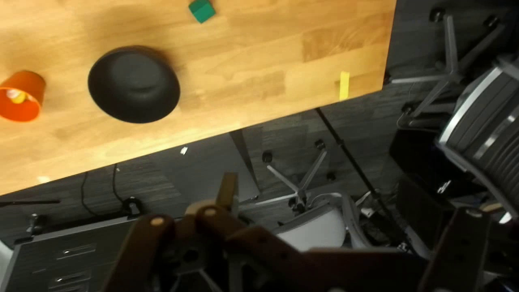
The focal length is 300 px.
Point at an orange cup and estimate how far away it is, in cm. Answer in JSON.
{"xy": [20, 110], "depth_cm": 57.4}
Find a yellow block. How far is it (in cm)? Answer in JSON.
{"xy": [345, 74], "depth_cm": 76.5}
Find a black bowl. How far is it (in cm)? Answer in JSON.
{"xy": [134, 87], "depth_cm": 64.5}
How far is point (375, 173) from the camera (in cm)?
234.9
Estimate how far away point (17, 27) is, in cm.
53.0
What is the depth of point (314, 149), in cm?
199.7
